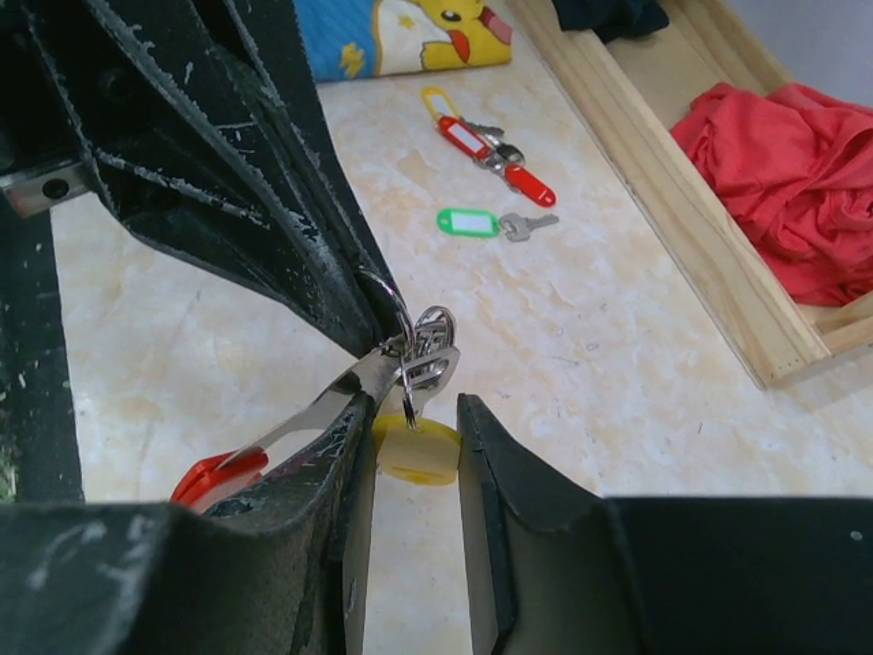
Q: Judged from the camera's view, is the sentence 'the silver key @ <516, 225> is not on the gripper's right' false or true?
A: false
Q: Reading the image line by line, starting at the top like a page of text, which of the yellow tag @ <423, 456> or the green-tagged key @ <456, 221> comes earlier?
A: the green-tagged key
